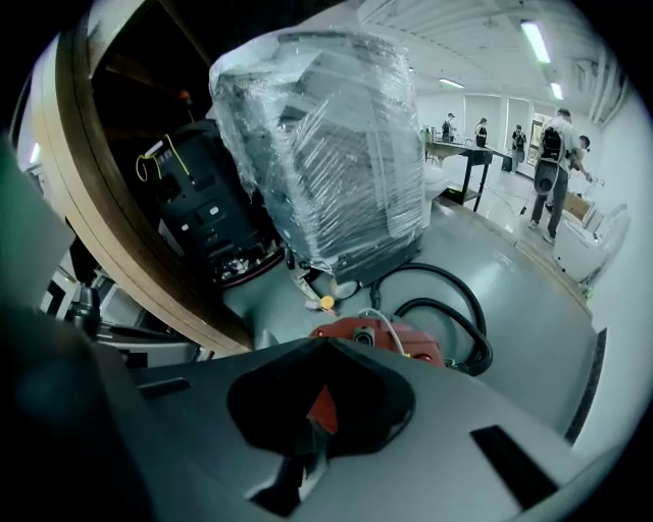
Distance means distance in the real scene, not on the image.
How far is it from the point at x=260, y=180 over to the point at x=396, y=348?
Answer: That's roughly 60.4 cm.
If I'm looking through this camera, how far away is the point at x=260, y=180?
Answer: I'd say 47.9 cm.
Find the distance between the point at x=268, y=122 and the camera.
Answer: The camera is 29.1 cm from the point at x=268, y=122.
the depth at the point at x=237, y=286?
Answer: The point at x=237, y=286 sits about 102.4 cm away.
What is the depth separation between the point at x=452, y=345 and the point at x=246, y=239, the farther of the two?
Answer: By about 42.1 cm.
